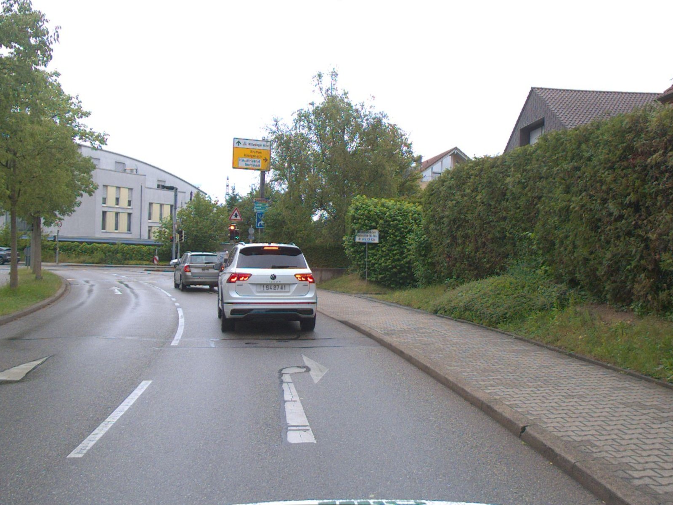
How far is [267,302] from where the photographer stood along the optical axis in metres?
12.1

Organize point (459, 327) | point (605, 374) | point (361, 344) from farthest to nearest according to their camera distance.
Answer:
1. point (459, 327)
2. point (361, 344)
3. point (605, 374)

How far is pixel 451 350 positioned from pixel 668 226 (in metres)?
3.36

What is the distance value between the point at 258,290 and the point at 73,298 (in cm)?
1148

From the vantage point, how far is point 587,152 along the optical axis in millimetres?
10887

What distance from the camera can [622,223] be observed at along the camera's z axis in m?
9.55

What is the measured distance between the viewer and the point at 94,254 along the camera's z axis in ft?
226

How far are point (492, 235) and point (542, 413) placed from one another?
982cm

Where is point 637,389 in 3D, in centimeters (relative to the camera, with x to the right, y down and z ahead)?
(314, 136, 710)

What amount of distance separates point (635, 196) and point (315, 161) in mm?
25912

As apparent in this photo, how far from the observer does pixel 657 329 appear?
28.0 feet

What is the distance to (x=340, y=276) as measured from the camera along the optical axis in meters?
27.6

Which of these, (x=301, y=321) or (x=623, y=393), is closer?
(x=623, y=393)

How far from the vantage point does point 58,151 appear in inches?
728

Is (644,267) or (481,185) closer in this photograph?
(644,267)

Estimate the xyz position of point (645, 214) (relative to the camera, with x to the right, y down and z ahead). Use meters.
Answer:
(4.19, -0.49, 9.20)

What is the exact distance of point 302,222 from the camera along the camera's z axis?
115ft

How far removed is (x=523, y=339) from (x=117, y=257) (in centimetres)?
6145

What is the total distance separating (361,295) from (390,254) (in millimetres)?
2317

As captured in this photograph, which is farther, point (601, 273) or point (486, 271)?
point (486, 271)

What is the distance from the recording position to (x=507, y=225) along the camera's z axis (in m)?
15.1

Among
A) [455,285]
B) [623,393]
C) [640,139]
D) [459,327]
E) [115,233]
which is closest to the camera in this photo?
[623,393]

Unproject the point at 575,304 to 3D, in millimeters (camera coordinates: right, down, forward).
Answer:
(4020, 832, 11447)
